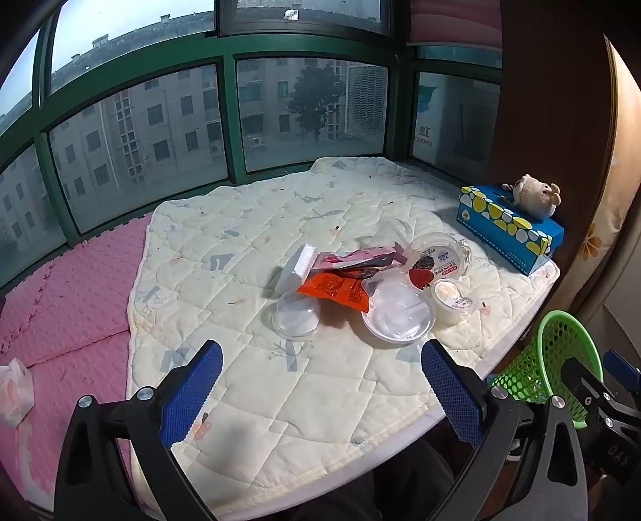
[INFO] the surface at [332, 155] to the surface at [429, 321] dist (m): 0.732
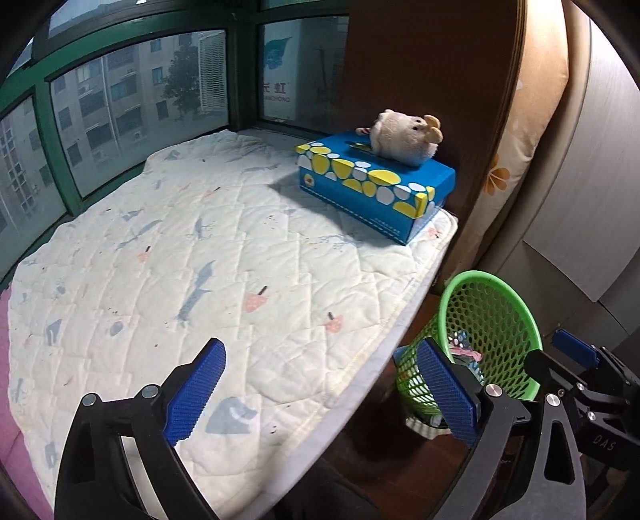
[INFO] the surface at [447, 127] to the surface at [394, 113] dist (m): 0.113
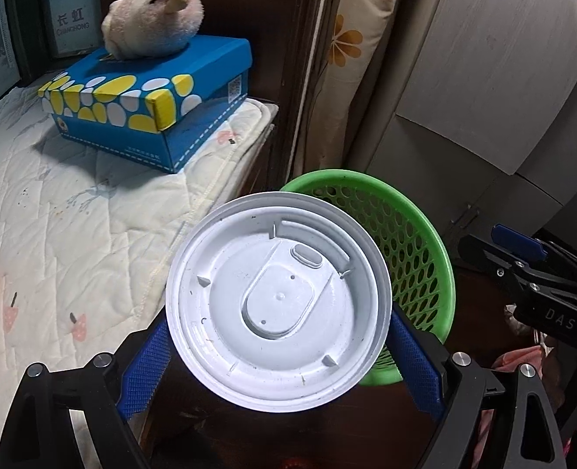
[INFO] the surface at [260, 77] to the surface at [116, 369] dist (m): 0.342
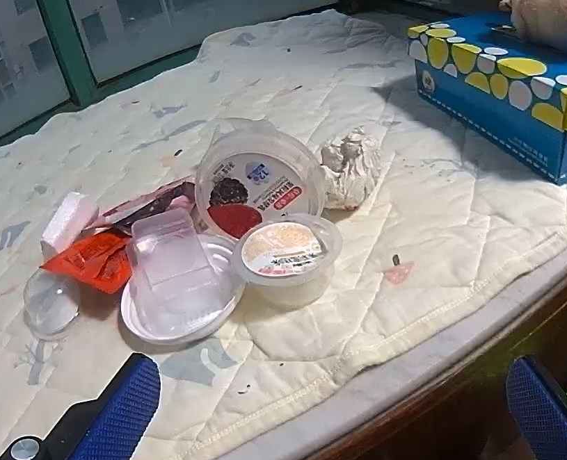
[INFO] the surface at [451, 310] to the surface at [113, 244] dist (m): 0.261
